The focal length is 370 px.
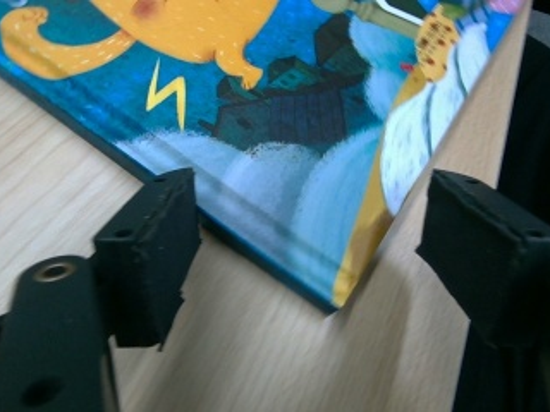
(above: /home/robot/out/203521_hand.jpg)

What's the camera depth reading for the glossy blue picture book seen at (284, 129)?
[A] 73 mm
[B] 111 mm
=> B
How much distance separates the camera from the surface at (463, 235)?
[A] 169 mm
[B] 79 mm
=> B
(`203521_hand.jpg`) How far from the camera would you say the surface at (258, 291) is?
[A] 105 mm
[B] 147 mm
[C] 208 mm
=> A
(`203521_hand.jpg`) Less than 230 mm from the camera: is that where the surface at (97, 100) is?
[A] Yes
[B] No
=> A
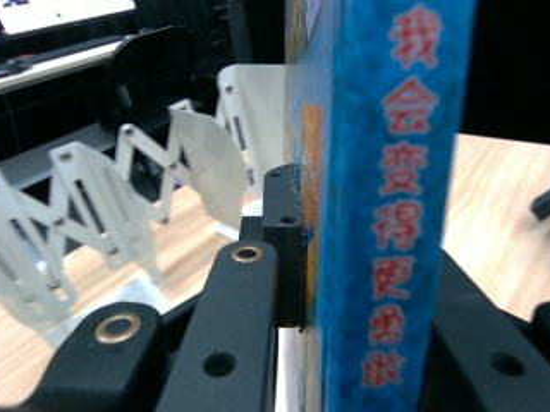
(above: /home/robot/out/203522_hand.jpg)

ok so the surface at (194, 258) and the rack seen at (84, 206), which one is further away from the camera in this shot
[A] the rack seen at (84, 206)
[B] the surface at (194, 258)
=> B
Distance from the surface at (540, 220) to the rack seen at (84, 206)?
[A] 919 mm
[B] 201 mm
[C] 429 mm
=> C
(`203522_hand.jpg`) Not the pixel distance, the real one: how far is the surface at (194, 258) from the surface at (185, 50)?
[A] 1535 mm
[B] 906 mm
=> A
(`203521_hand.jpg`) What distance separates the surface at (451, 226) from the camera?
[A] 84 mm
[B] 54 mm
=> A
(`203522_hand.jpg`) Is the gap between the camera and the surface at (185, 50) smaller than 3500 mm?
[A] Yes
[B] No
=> A
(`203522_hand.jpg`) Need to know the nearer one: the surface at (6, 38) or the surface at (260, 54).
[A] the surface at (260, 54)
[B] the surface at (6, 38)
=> A
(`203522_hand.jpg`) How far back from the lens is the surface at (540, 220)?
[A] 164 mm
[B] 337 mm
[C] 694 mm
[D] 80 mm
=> B
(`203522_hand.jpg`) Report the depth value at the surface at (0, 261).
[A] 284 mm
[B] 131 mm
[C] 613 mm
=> A
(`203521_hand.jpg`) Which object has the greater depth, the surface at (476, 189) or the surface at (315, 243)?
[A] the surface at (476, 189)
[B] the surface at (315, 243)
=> B
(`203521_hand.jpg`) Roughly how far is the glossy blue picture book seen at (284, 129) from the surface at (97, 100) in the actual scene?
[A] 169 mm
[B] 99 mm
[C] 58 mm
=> C
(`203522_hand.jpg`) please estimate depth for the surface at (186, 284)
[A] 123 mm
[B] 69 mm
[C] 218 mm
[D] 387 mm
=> D
